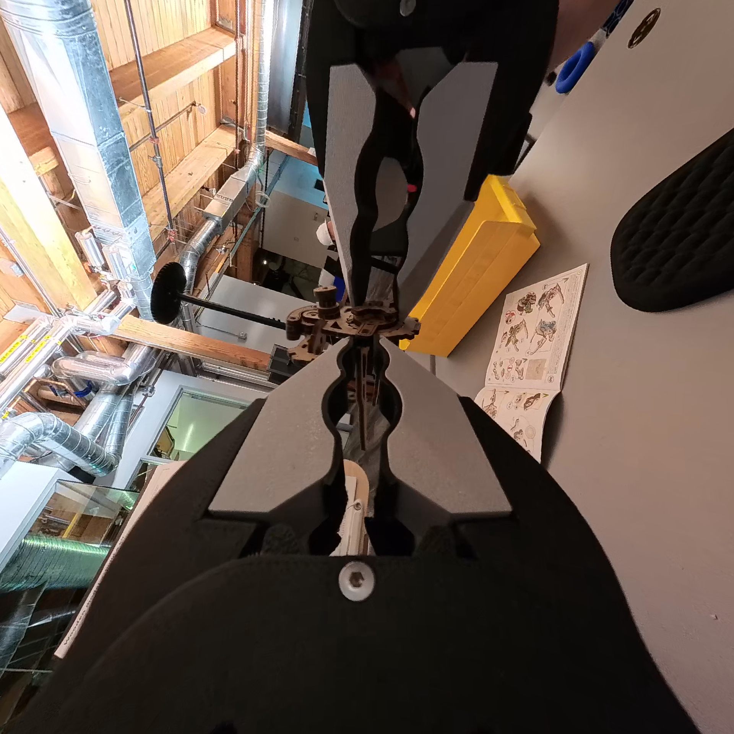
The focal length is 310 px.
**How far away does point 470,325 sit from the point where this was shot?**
Estimated at 22.4in.

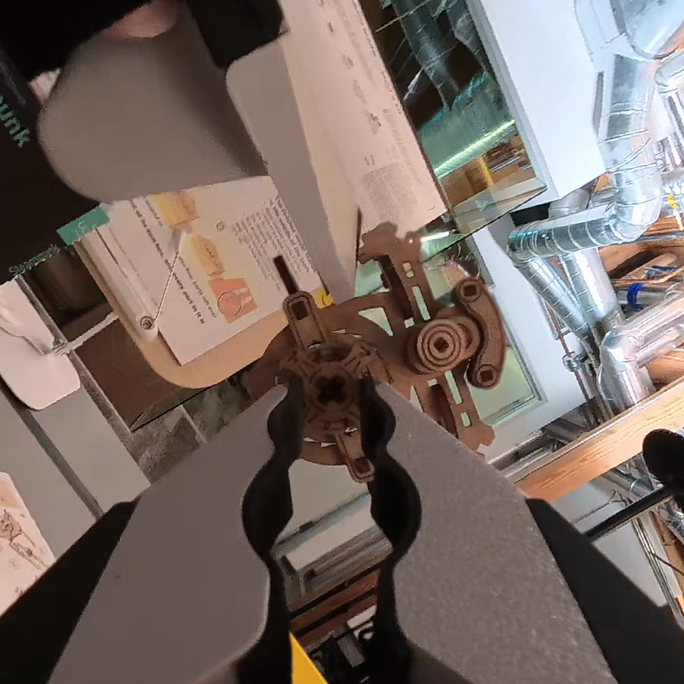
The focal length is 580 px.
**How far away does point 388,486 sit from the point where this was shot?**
Estimated at 3.9in.

